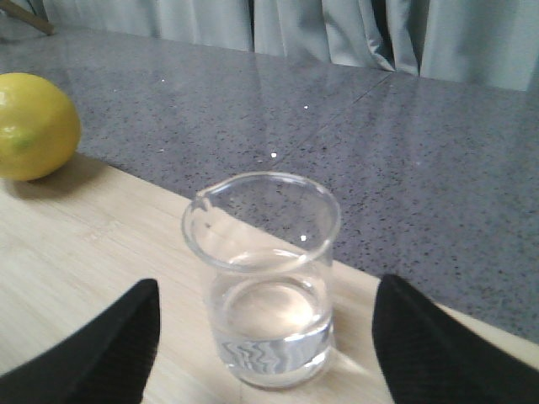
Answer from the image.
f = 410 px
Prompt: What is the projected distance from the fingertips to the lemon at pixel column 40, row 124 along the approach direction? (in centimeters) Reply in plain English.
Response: The axial distance from the jaws to the lemon at pixel column 40, row 124 is 13.0 centimeters.

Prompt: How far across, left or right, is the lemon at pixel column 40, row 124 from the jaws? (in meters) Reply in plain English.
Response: The arm's lateral step to align the jaws with the lemon at pixel column 40, row 124 is 0.126 meters left.

